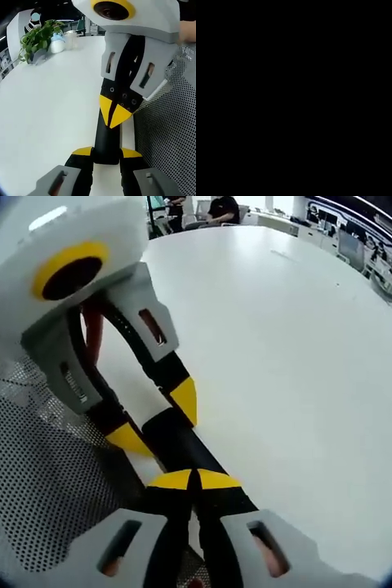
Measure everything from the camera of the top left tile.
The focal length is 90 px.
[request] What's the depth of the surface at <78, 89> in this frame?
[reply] 8.7 in.
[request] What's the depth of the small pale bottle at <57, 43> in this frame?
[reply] 18.0 in.
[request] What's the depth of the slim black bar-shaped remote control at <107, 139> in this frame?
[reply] 5.0 in.
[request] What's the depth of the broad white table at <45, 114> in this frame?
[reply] 6.9 in.
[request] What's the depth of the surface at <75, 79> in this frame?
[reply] 9.9 in.
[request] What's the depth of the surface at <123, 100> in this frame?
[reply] 3.8 in.
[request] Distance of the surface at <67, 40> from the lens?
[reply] 18.1 in.
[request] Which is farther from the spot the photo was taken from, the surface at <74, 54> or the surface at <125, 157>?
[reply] The surface at <74, 54>.
